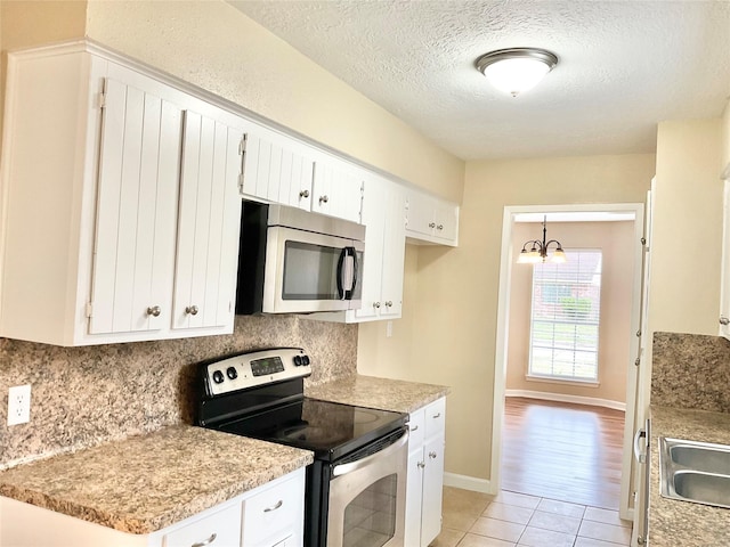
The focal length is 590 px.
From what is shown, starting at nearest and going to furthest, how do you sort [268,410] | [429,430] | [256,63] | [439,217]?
1. [256,63]
2. [268,410]
3. [429,430]
4. [439,217]

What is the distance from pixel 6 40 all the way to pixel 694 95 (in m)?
2.82

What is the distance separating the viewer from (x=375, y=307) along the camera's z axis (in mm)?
3311

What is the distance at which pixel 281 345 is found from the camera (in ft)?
9.94

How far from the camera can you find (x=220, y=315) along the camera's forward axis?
2129 mm

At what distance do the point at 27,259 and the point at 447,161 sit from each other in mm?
3040

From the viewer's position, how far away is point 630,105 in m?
3.00

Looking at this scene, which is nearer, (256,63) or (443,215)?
(256,63)

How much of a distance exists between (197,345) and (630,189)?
307 centimetres

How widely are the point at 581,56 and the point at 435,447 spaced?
2096mm

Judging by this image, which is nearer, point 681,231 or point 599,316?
point 681,231

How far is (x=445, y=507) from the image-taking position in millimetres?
4062

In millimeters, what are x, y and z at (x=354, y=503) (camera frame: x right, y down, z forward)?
(-42, 897, 2314)

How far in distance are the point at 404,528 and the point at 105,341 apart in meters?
1.79

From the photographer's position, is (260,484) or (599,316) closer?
(260,484)

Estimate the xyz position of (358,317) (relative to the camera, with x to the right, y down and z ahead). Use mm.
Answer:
(-33, 233, 3148)

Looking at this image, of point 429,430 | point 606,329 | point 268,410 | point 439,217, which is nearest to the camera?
point 268,410

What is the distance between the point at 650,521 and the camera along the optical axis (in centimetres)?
154

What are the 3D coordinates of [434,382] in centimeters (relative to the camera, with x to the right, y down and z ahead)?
(53, 84, 458)

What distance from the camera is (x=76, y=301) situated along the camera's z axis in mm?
1622

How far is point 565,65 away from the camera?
2.50 m

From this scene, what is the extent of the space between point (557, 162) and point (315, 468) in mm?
3008

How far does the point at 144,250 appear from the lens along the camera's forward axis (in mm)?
1808
